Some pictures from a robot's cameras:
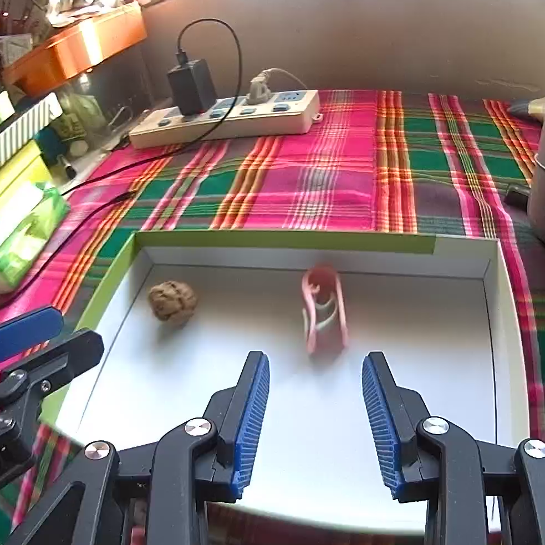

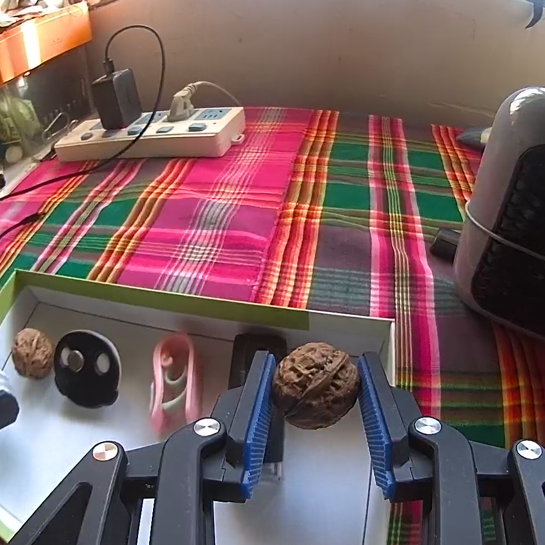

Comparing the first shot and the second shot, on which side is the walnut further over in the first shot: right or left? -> left
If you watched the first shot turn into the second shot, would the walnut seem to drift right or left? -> right
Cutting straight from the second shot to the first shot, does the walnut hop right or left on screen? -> left
